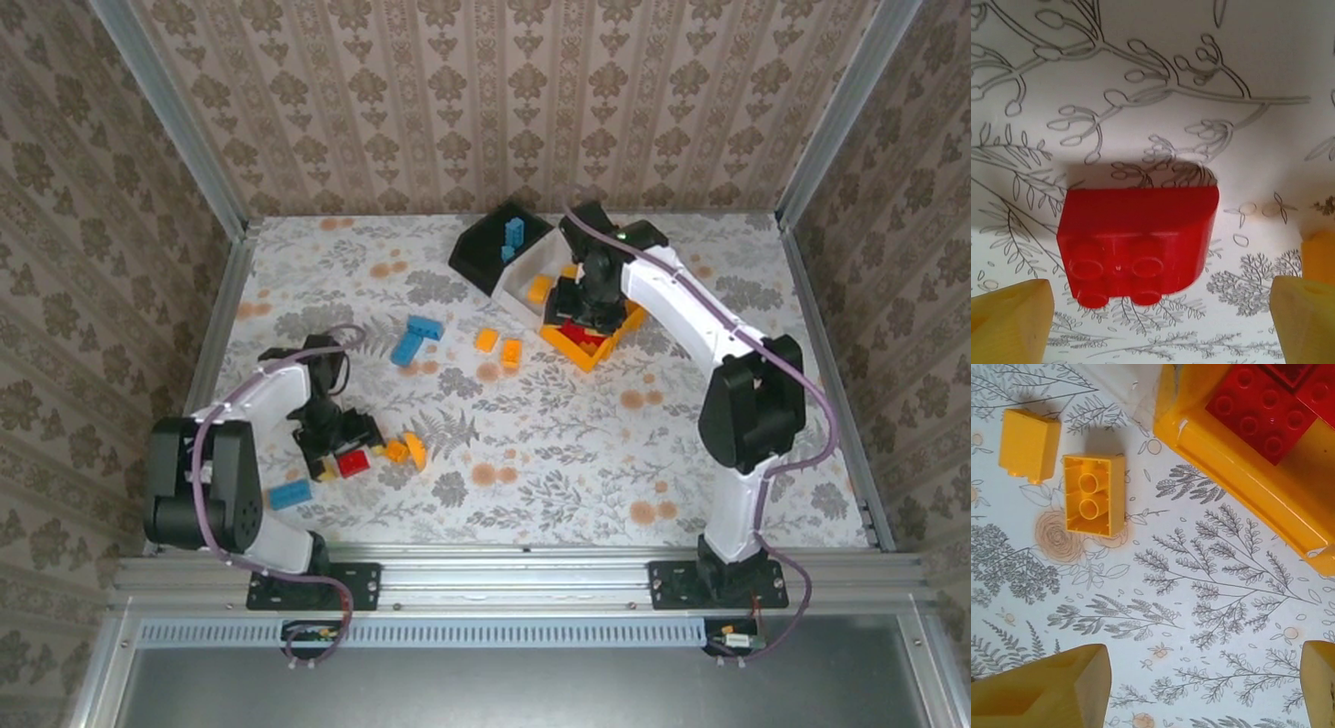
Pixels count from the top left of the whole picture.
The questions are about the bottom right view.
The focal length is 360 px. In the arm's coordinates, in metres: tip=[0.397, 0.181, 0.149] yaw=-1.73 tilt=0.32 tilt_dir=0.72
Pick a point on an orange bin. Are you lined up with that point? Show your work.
Orange bin: pixel (1262, 491)
Where the gripper would land: (1257, 530)
Error right in the picture ≈ 0.007 m
Error up in the picture ≈ 0.031 m
Picture right, in the arm's axes = (cos(yaw), sin(yaw)) = (cos(-1.73), sin(-1.73)) = (-0.159, -0.987)
Picture up, in the arm's axes = (-sin(yaw), cos(yaw)) = (0.987, -0.159)
Move = error right × picture right + error up × picture up = 0.007 × (-0.159, -0.987) + 0.031 × (0.987, -0.159) = (0.029, -0.012) m
New position = tip + move = (0.397, 0.181) + (0.029, -0.012) = (0.426, 0.169) m
Distance to move = √(0.029² + (-0.012)²) = 0.031 m
Lined up (within 0.02 m)? 0.031 ≥ 0.02, so no
